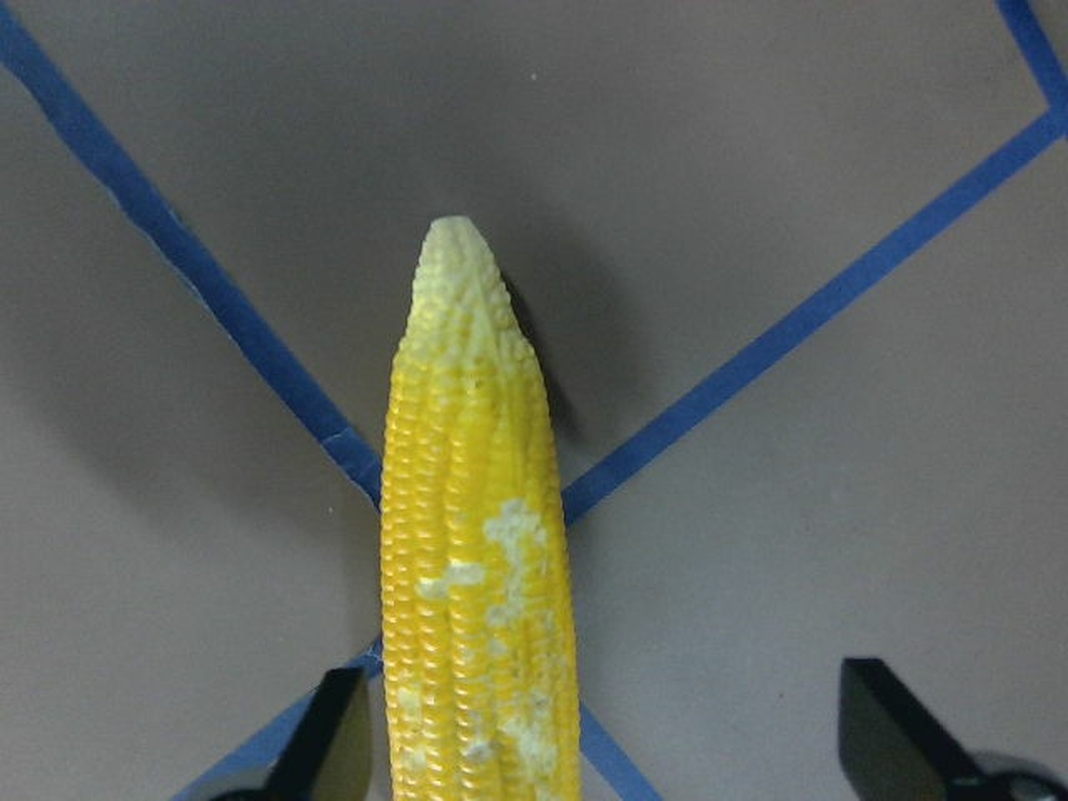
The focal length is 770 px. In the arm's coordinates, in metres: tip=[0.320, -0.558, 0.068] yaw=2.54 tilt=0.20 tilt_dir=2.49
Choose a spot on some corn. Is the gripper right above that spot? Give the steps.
Corn: at (476, 584)
Going straight down, the gripper lands at: (565, 622)
Gap right in the picture ≈ -0.022 m
Gap up in the picture ≈ 0.014 m
Picture right, in the arm's axes = (cos(yaw), sin(yaw)) = (cos(2.54), sin(2.54)) = (-0.824, 0.566)
Picture up, in the arm's axes = (-sin(yaw), cos(yaw)) = (-0.566, -0.824)
Move = gap right × picture right + gap up × picture up = -0.022 × (-0.824, 0.566) + 0.014 × (-0.566, -0.824) = (0.010, -0.024) m
New position = tip + move = (0.320, -0.558) + (0.010, -0.024) = (0.330, -0.582) m
Distance to move = √(0.010² + (-0.024)²) = 0.026 m
Lined up (within 0.02 m)? 0.026 ≥ 0.02, so no
